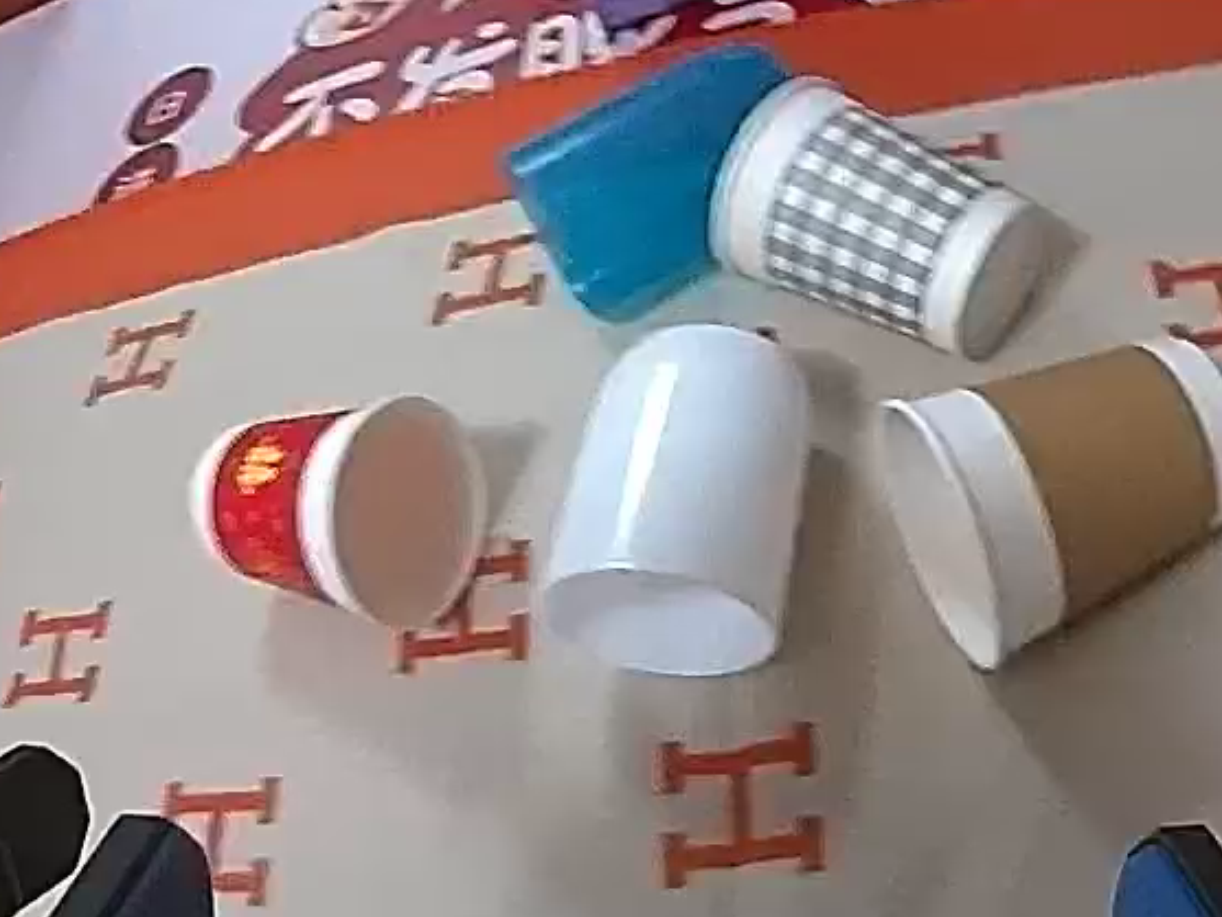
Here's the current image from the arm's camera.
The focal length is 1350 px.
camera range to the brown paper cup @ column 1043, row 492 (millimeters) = 326
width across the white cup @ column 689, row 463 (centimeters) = 7
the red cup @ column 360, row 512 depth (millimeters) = 404
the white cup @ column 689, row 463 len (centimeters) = 10
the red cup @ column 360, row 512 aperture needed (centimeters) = 6
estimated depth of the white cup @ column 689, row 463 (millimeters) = 375
